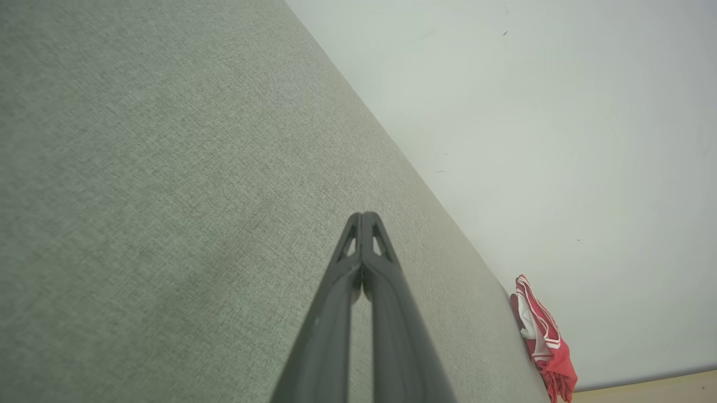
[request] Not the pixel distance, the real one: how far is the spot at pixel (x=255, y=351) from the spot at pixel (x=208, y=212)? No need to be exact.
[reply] Best guess: 87 mm.
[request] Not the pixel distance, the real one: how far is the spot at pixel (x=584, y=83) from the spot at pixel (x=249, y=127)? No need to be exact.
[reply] Best guess: 658 mm.
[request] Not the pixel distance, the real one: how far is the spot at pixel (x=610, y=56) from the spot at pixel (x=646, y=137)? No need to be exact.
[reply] Best guess: 214 mm.
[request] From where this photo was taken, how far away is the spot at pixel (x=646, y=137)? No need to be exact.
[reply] Close to 563 mm.
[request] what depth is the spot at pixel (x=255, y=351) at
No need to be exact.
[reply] Estimated at 154 mm.
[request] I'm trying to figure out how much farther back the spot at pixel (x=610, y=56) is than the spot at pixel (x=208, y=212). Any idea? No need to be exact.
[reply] Roughly 330 mm.
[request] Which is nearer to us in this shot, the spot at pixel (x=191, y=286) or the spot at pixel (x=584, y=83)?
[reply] It looks like the spot at pixel (x=191, y=286) is nearer.
